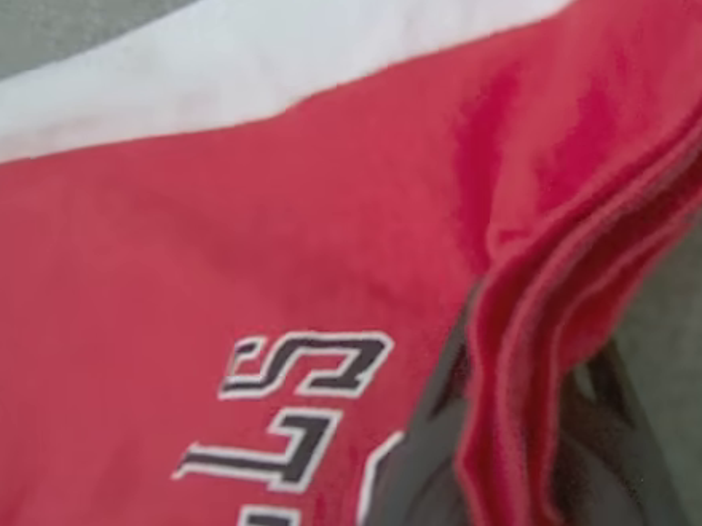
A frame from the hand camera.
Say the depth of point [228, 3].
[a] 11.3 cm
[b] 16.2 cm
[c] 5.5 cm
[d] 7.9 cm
b
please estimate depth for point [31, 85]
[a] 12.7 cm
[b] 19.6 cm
b
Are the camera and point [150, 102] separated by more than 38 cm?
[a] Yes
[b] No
b
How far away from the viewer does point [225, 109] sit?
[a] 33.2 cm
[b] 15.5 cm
b
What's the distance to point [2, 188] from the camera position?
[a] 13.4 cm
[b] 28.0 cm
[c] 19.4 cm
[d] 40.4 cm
c
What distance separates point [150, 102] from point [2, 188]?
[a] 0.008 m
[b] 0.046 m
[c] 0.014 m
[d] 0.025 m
b
